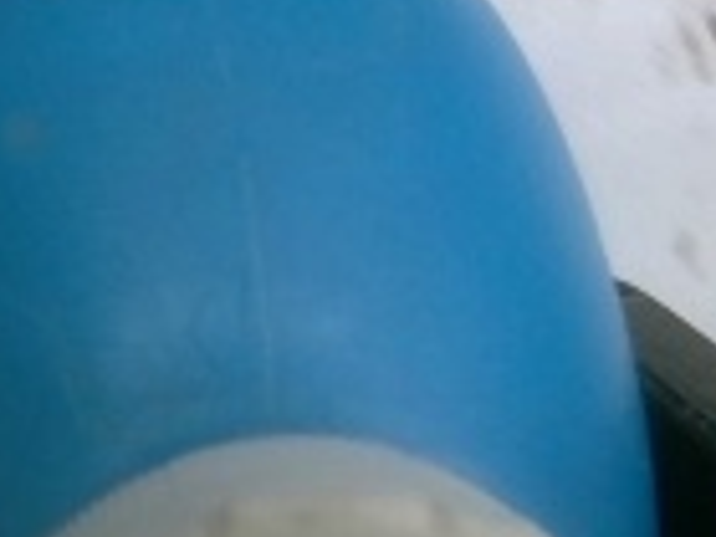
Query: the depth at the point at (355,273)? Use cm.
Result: About 7.4cm.
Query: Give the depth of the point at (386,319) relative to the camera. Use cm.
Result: About 7.3cm.
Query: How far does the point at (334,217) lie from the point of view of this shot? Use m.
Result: About 0.075m.
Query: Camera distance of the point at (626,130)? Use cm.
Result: About 44.7cm.
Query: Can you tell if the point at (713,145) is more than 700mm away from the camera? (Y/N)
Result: N.
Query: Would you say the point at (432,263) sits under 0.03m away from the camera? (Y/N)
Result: N.
